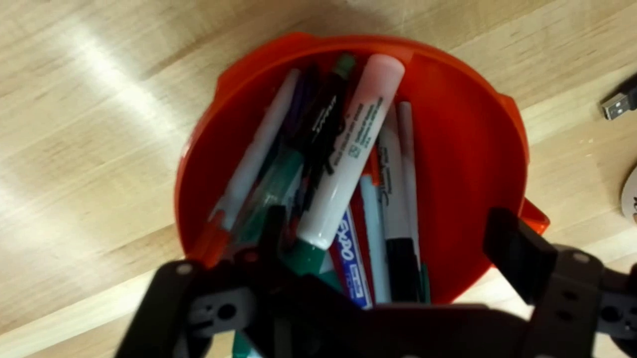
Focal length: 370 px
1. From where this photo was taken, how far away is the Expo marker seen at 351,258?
Roughly 17.5 cm from the viewpoint.
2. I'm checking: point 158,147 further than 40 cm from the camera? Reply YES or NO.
NO
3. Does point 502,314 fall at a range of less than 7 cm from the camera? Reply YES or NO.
NO
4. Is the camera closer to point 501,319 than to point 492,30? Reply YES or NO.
YES
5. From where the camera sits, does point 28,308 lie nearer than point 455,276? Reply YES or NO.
NO
